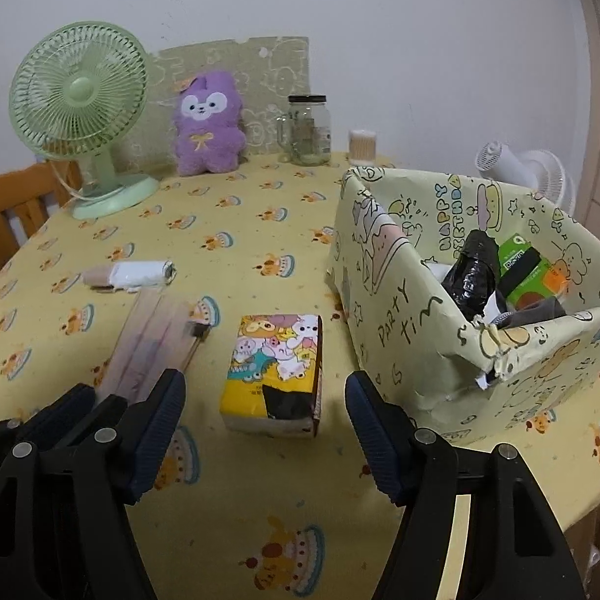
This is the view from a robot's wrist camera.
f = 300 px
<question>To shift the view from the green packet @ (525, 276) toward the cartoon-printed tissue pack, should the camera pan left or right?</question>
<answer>Left</answer>
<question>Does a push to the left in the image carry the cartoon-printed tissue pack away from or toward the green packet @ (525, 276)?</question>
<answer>Away from</answer>
